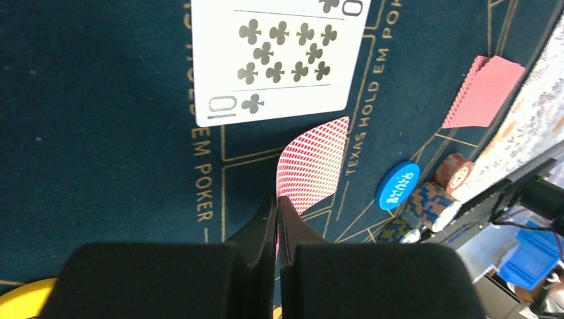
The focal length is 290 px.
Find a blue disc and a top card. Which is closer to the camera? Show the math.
Blue disc: at (398, 183), depth ~ 25.0 cm
Top card: at (277, 48), depth ~ 12.7 cm
Compare the depths: 12.7 < 25.0
Closer to the camera: top card
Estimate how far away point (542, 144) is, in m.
0.49
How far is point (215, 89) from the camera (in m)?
0.12
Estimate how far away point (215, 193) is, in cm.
15.2
